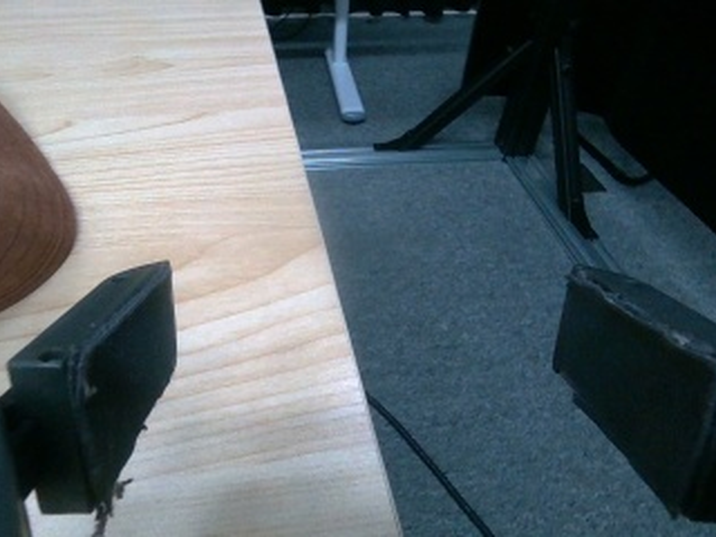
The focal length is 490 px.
farther of point column 316, row 104 and point column 381, row 323	Point column 316, row 104.
point column 316, row 43 or point column 88, row 41 farther away	Point column 316, row 43.
Euclidean distance point column 381, row 323 to point column 316, row 104	87 centimetres.
lens-to-point column 211, row 486 distance	11 centimetres.
point column 300, row 432 z-depth	13 centimetres.
camera depth of point column 708, row 406	6 centimetres.
Distance (point column 88, row 41, point column 211, row 486)	30 centimetres.
